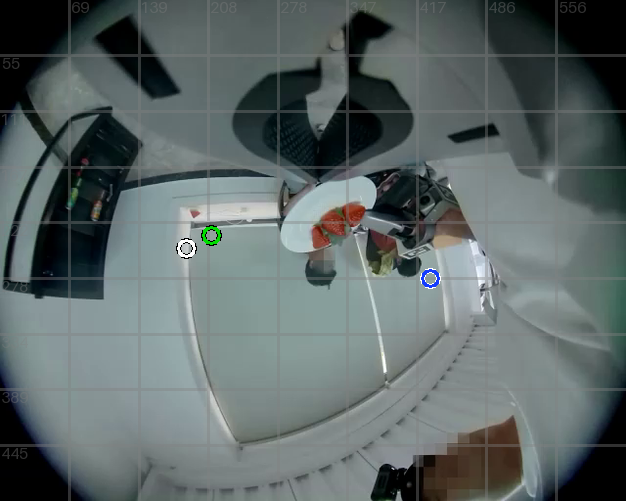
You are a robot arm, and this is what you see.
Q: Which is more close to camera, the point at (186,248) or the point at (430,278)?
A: the point at (186,248)
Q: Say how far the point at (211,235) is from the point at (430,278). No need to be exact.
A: 2927 millimetres
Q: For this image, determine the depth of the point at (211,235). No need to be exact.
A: 1110 millimetres
